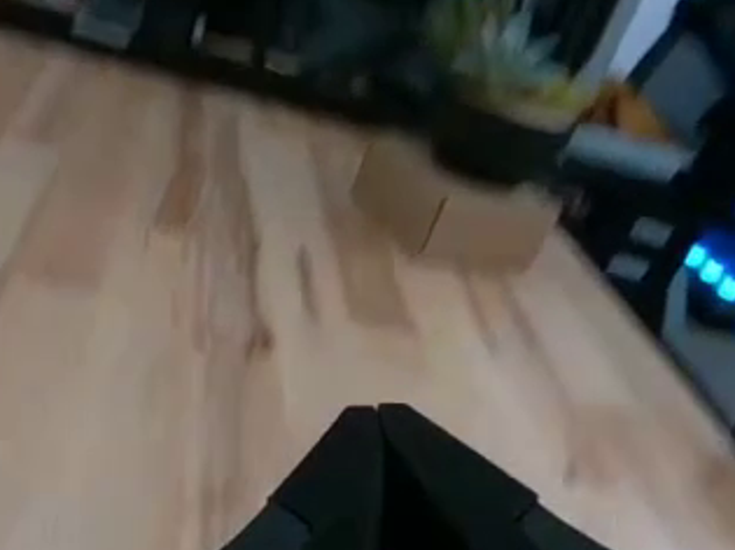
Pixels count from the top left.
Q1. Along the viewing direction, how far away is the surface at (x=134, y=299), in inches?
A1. Approximately 14.6 inches.

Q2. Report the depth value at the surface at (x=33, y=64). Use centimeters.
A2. Close to 61.0 centimeters.

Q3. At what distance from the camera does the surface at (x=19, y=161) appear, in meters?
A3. It's roughly 0.456 meters from the lens.

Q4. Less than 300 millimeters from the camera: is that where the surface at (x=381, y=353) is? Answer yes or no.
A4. No

